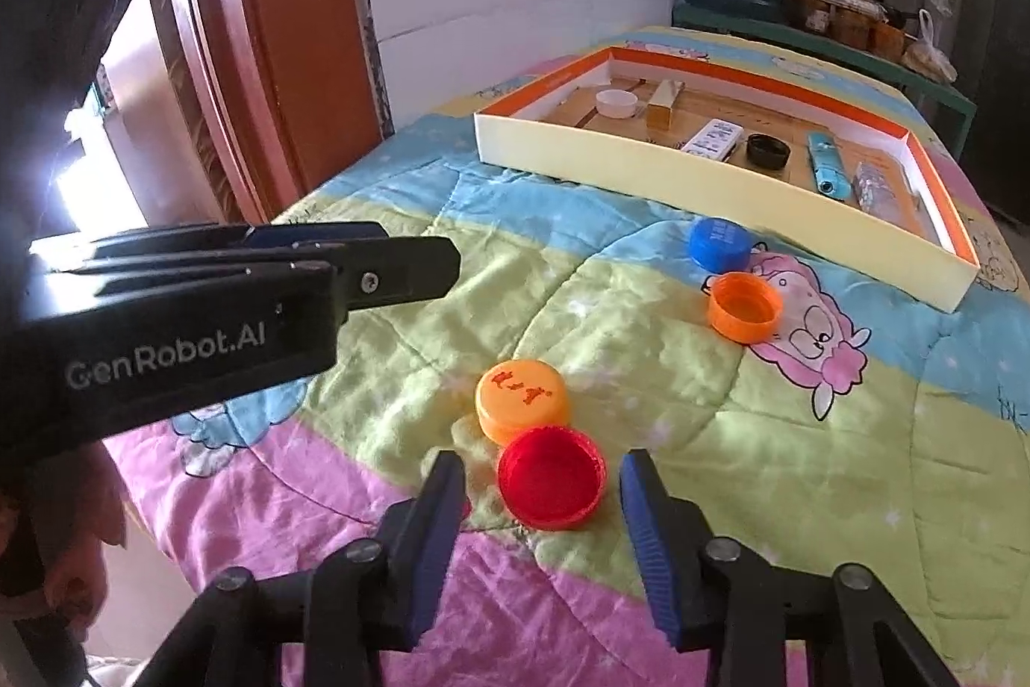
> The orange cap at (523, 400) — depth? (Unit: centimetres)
14 centimetres, roughly.
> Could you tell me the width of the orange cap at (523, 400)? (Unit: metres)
Best guess: 0.03 metres.
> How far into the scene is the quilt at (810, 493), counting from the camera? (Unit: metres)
I'd estimate 0.12 metres.
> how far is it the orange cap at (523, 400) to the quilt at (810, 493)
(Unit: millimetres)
About 99 millimetres apart.
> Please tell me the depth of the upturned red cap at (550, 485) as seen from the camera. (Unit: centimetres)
About 13 centimetres.
